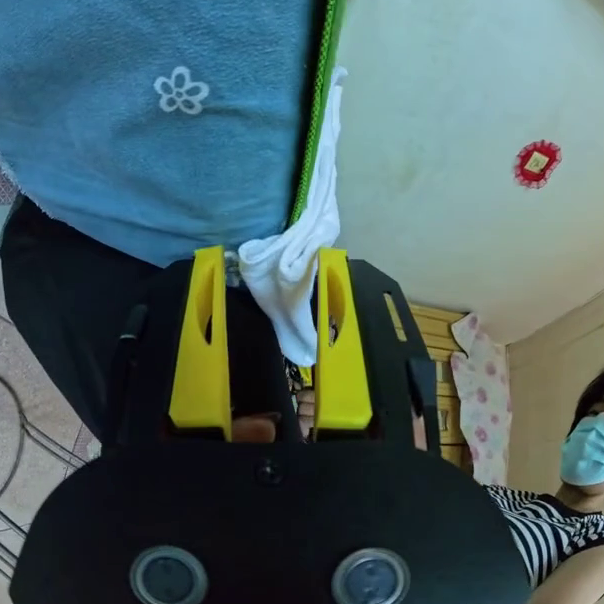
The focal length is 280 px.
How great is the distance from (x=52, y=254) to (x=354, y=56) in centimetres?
126.3

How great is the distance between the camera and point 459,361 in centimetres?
234.7

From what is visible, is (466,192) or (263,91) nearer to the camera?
(263,91)

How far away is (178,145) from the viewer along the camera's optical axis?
12.9cm

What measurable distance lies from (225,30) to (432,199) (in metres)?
1.705

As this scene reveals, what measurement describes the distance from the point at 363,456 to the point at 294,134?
152 millimetres

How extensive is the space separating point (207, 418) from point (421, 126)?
147.5 cm

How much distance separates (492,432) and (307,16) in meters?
2.896

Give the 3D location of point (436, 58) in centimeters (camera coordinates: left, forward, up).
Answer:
(-59.3, 80.2, 95.7)

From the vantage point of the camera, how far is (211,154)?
0.138m

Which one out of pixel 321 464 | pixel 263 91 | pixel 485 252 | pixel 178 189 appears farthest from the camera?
pixel 485 252

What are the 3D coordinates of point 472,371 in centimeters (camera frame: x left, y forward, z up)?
(-156.5, 232.4, -67.3)

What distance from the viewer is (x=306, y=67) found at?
0.336ft

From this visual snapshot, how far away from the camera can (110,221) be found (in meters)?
0.212

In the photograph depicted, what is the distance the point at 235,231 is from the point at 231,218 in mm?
17

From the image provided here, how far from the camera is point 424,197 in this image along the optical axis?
1.500 m

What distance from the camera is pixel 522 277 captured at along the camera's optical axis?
6.454 ft

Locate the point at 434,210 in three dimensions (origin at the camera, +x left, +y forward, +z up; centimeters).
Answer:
(-82.5, 156.8, 53.2)

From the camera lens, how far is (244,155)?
14.2cm

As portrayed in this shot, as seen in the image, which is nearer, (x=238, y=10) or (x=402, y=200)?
(x=238, y=10)

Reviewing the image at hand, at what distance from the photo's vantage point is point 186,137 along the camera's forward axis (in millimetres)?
125

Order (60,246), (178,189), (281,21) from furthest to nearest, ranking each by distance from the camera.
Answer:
(60,246), (178,189), (281,21)
